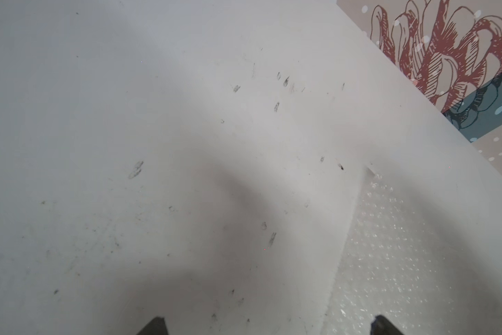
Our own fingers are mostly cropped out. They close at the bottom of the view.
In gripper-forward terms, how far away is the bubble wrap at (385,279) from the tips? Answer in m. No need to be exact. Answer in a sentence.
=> Along the gripper's pointing direction, the bubble wrap at (385,279) lies ahead of the fingertips by 0.09 m.
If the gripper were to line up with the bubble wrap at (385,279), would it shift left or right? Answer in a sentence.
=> The bubble wrap at (385,279) is positioned to the gripper's right.
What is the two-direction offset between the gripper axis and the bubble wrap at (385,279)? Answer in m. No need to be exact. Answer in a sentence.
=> The in-plane displacement from the gripper axis to the bubble wrap at (385,279) amounts to 0.11 m to the right and 0.07 m down.
